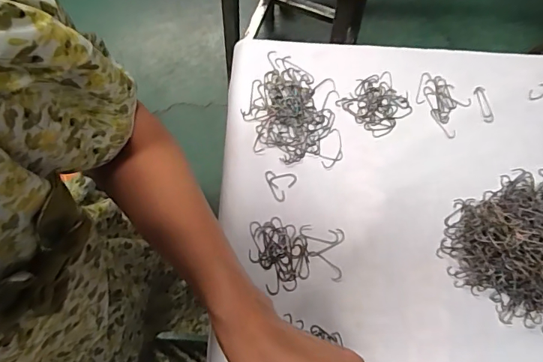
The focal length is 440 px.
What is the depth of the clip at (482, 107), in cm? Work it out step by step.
Edge pixels: (477, 87), (490, 123)
Real size ≈ 4.7 cm
Size in pixels = √((490 − 477)² + (123 − 87)²) = 38 px
Depth = focal length × real size ÷ size in pixels = 440 × 4.7 ÷ 38 = 54.4 cm
